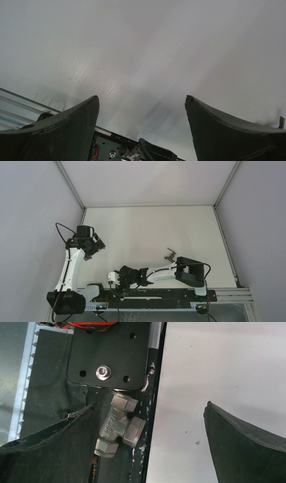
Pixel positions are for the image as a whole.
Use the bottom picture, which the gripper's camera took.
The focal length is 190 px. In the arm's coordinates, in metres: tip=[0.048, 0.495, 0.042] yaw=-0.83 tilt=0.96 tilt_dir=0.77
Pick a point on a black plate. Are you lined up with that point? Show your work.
Black plate: pixel (111, 357)
Spot straight below the gripper: (154, 404)
Gap right in the image ≈ -0.039 m
Gap up in the image ≈ 0.043 m
Image right, in the arm's axes = (cos(yaw), sin(yaw)) = (cos(-0.83), sin(-0.83)) = (0.675, -0.738)
Image up, in the arm's axes = (-sin(yaw), cos(yaw)) = (0.738, 0.675)
Move = gap right × image right + gap up × image up = -0.039 × (0.675, -0.738) + 0.043 × (0.738, 0.675) = (0.005, 0.058) m
Goal = tip + move = (0.048, 0.495) + (0.005, 0.058) = (0.053, 0.553) m
Distance to move = √(0.005² + 0.058²) = 0.058 m
Lined up (within 0.02 m)? 0.058 ≥ 0.02, so no
